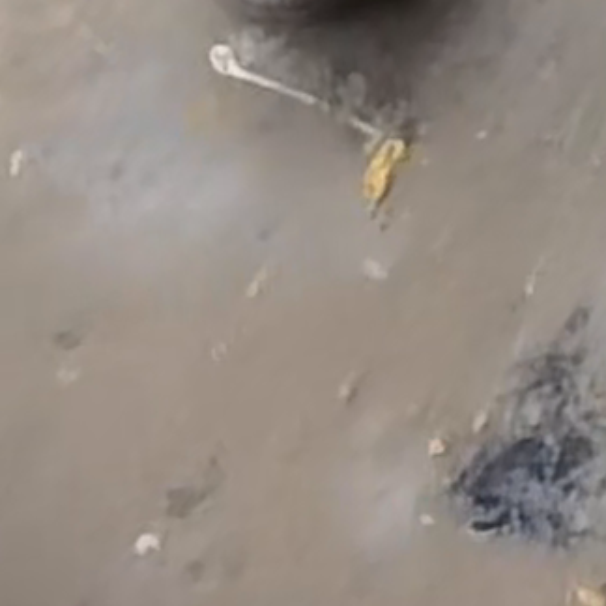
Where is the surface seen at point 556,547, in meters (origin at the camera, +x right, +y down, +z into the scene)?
(0.176, 0.170, 0.993)

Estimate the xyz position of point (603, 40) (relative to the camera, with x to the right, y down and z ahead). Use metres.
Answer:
(0.198, -0.173, 0.961)

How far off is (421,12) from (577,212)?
0.554ft

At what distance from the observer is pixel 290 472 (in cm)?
100.7

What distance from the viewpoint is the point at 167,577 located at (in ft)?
3.320

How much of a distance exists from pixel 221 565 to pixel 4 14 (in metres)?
0.400

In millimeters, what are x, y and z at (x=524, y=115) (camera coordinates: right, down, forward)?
(150, -127, 983)

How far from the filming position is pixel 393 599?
99.7 cm

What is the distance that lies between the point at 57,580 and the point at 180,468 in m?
0.115

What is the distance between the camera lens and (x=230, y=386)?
3.306ft

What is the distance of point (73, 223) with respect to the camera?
3.296 ft

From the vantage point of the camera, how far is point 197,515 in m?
1.014

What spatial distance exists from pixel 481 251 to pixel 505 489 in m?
0.165

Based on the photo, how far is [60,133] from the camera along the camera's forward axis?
1.003m

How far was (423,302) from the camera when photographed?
0.991 metres

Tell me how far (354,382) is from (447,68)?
22.1cm

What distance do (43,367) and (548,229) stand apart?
0.357m

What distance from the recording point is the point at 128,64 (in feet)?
3.279
